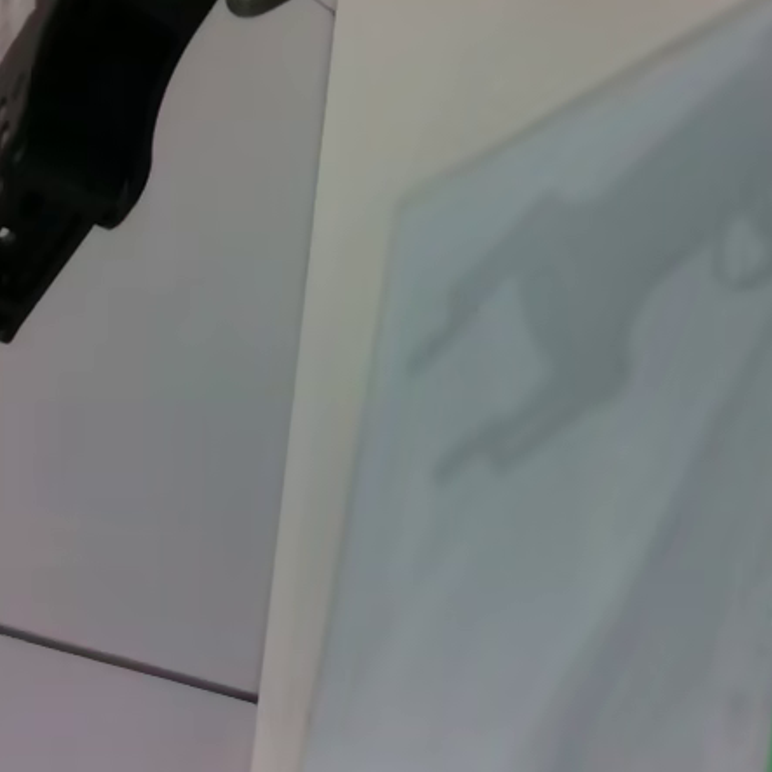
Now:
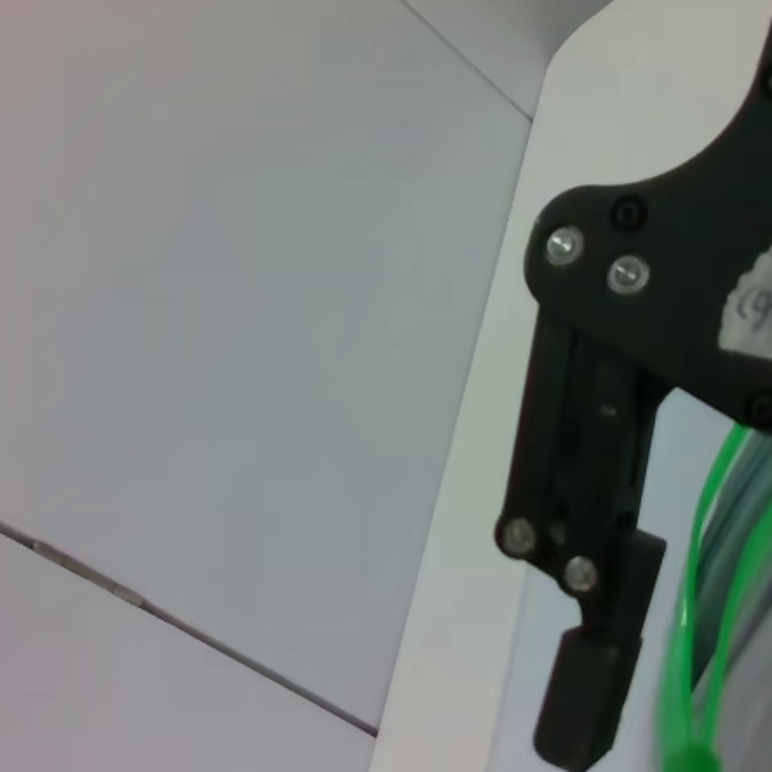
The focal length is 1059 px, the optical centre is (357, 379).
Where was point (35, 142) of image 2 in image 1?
out of view
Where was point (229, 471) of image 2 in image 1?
[46, 451]
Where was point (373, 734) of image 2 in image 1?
[253, 701]
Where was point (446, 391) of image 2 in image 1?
[281, 321]
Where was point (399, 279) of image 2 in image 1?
[210, 207]
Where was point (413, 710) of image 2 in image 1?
[293, 666]
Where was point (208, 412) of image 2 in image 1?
[10, 389]
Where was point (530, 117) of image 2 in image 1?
[327, 10]
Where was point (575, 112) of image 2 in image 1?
out of view
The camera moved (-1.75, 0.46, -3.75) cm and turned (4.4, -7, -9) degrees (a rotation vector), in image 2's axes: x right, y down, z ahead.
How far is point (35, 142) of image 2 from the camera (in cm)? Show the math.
In image 1: out of view, so can't triangulate
Depth ≈ 40.8 cm
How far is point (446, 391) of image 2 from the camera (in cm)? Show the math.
In image 1: (281, 321)
Lens distortion: small
Without the rotation = (281, 321) rotated by (-4.4, 7, 9) degrees = (414, 401)
Parallax in x = 414 − 446 = -32 px
Pixels from centre = 414 − 357 = 57 px
Depth = (focal length × move right − pixels from centre × move ahead) / parallax = (1059 × (-1.75) − 57 × (-3.75)) / (-32) = (-1853.25 − (-213.75)) / (-32) = -1639.5 / (-32) = 51.2 cm
